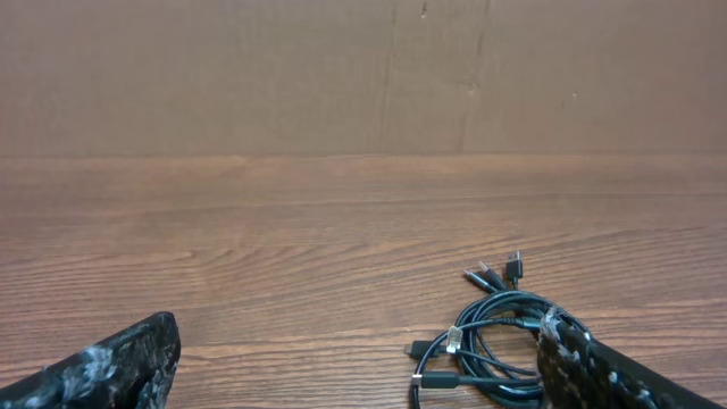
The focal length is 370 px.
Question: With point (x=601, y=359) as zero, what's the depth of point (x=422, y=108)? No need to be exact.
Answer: roughly 54 cm

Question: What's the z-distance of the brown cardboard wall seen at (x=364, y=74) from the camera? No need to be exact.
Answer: roughly 57 cm

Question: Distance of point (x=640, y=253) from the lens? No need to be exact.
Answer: roughly 42 cm

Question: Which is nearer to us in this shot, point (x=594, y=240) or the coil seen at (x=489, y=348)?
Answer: the coil seen at (x=489, y=348)

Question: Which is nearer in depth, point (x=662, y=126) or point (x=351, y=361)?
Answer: point (x=351, y=361)

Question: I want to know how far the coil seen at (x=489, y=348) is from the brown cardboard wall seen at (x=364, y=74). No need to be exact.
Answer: roughly 43 cm

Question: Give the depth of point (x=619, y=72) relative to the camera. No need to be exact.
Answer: roughly 64 cm

